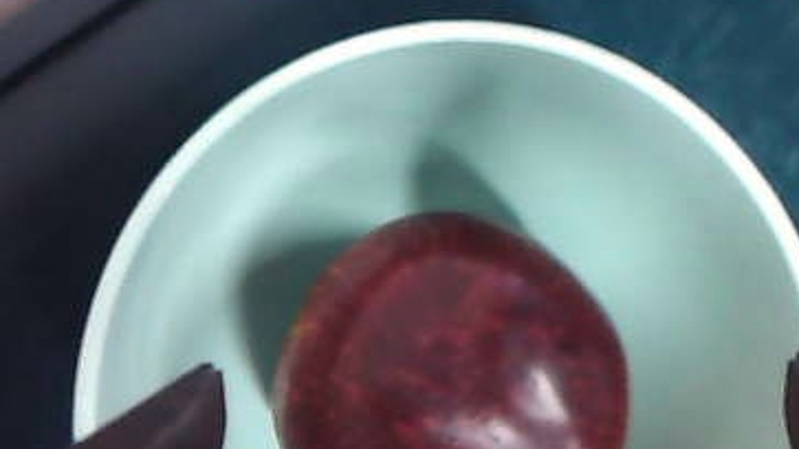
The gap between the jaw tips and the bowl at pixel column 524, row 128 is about eighty-one millimetres.
